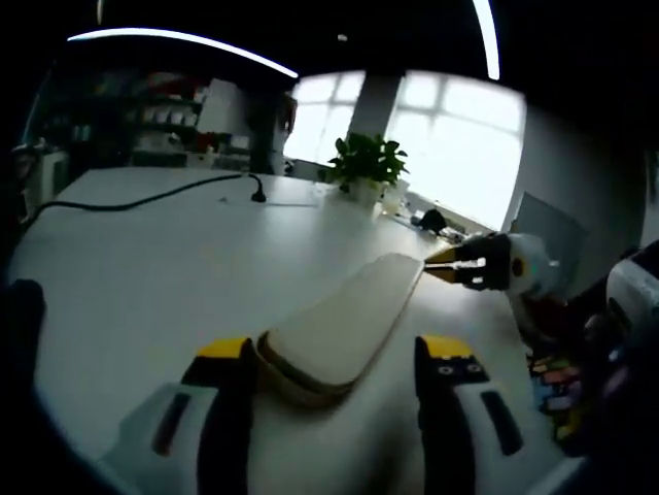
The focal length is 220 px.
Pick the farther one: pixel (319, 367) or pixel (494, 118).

pixel (494, 118)

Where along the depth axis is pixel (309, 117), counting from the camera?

335.5 cm

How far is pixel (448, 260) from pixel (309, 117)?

389.2 cm

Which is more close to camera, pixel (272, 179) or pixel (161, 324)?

pixel (161, 324)

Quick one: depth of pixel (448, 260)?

26.6 cm

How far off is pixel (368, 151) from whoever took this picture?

96.7 cm

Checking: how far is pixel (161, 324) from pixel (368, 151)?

103.7 cm

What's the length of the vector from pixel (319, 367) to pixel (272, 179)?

99.8 cm

